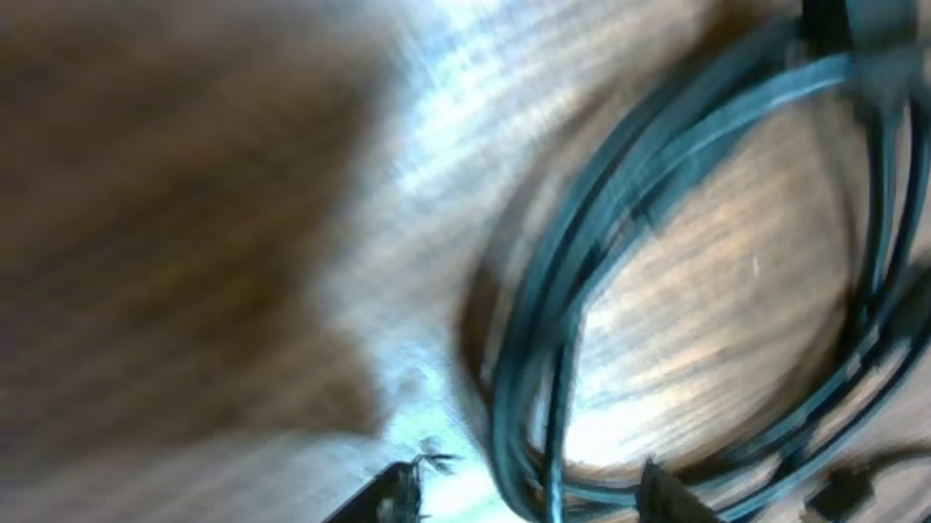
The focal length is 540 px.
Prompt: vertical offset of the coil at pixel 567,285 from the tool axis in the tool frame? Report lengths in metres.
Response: up 0.029m

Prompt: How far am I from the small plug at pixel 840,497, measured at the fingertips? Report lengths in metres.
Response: 0.139m

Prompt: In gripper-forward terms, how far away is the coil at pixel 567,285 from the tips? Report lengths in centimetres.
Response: 2.3cm

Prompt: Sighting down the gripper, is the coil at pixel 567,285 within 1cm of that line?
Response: nope

